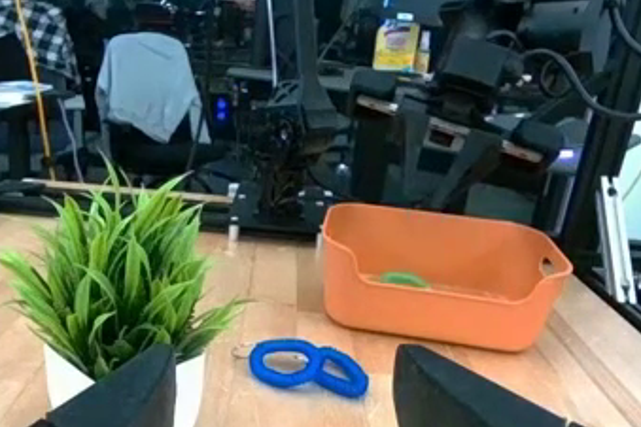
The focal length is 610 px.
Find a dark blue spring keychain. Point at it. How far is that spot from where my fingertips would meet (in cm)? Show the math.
Where the fingertips would meet: at (290, 375), depth ~ 11.0 cm
Dark blue spring keychain: at (348, 384), depth ~ 44.5 cm
Ahead = object depth - fingertip depth = 44.5 - 11.0 = 33.5 cm
Right of the fingertips ~ 7.3 cm
Down from the fingertips ~ 6.5 cm
Total distance = sqrt(ahead**2 + right**2 + down**2) = sqrt(33.5**2 + 7.3**2 + 6.5**2) = 34.9 cm
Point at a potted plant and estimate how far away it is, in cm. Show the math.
Pixel: (108, 290)
Edges: (46, 354), (203, 283)
Apparent size = sqrt((203 - 46)**2 + (354 - 283)**2) = 172 px
Actual size ~ 8.7 cm
Depth = focal length * actual size / apparent size = 610 * 8.7 / 172 = 30.9 cm
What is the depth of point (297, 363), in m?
0.479
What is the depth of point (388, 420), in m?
0.414
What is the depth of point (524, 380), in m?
0.476
